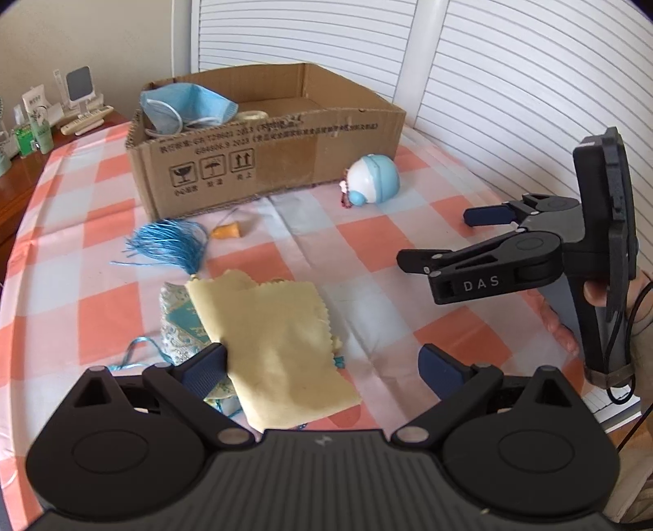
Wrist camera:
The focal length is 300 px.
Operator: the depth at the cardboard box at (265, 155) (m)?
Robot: 0.23 metres.
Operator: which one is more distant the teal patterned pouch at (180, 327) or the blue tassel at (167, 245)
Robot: The blue tassel.
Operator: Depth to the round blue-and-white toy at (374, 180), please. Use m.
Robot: 0.25 metres.
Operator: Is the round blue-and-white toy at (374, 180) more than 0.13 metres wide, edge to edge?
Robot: No.
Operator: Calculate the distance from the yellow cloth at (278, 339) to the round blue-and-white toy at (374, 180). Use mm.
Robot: 168 millimetres.
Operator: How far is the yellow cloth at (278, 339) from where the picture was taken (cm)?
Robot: 15 centimetres.
